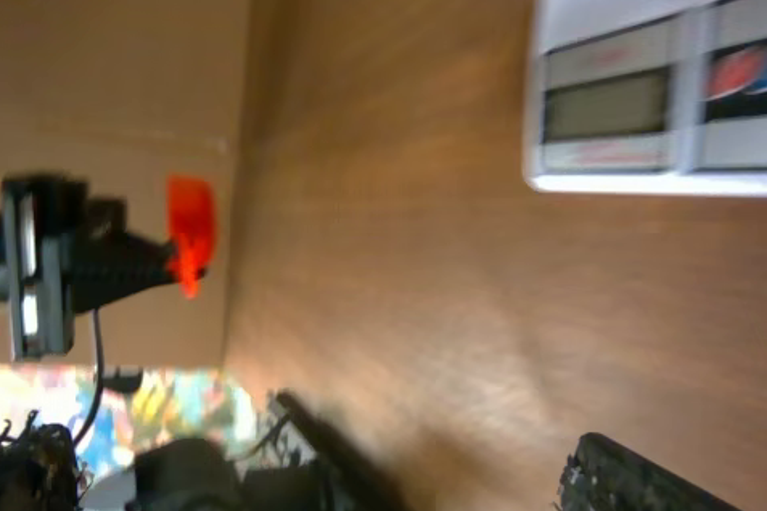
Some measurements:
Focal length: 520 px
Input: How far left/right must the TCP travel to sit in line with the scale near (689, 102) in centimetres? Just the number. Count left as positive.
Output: -12.5
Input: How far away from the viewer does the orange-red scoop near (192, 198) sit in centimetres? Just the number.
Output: 31.4
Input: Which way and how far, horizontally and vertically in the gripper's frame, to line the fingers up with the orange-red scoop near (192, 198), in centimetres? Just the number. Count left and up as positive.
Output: (8.3, -2.3)
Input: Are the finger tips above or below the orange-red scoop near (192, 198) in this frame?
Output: below
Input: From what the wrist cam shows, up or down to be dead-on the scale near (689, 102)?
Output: up
